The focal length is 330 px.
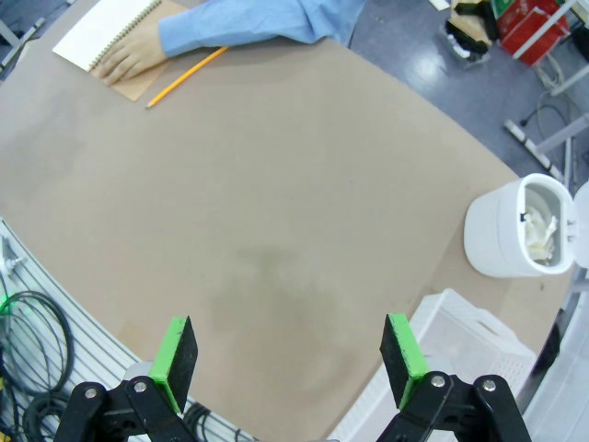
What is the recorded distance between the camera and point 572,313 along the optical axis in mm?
1311

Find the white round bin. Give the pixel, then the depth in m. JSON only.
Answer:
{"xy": [507, 240], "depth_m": 0.368}

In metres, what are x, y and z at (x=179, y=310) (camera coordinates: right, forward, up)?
(-0.161, 0.440, -0.114)

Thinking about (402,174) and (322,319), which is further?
(402,174)

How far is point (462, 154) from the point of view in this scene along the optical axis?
50.4cm

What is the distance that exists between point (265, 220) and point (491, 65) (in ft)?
6.239

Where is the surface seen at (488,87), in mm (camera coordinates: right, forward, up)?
(1086, 1549, 795)

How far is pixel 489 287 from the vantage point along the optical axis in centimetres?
47.3

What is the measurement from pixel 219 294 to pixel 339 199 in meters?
0.215

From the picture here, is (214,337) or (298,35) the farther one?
(298,35)

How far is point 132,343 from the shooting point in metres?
0.428

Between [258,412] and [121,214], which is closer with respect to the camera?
[258,412]

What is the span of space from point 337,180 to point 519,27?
1886 millimetres

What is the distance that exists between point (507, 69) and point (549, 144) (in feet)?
1.885

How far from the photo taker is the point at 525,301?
0.474m

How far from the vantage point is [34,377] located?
0.524m

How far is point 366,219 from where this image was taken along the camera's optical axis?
1.560ft

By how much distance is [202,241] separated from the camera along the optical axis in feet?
1.496
